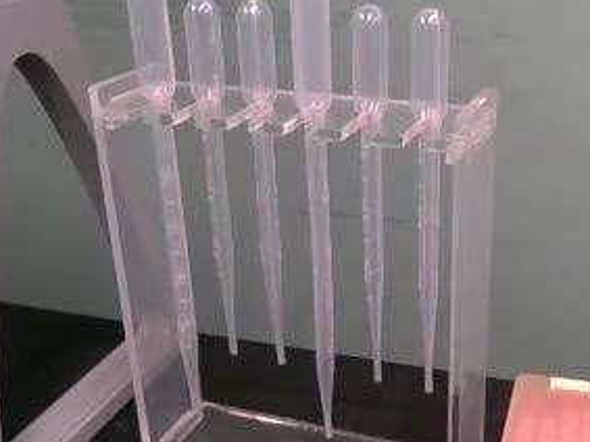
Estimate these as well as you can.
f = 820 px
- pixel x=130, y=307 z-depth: 369 millimetres
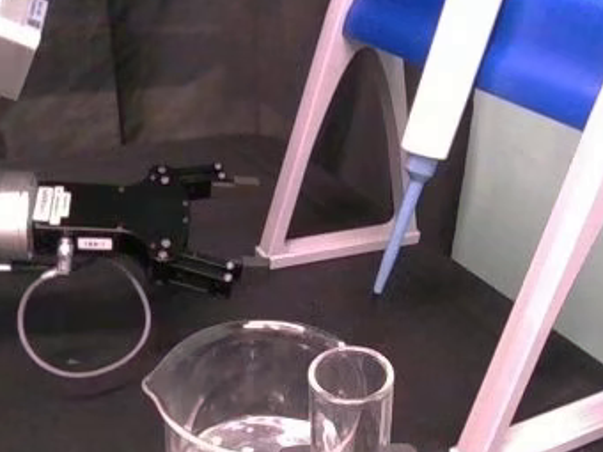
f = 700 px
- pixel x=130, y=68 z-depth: 857 millimetres
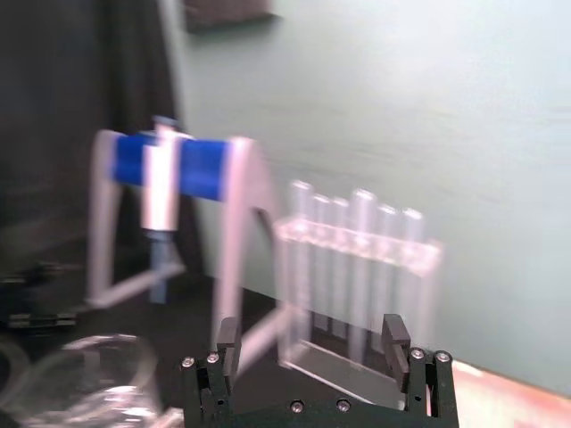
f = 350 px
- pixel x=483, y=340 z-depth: 715 millimetres
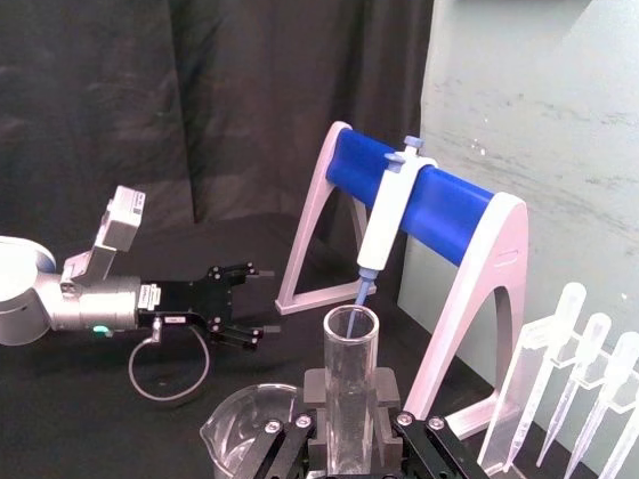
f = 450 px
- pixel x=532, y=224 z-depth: 783 millimetres
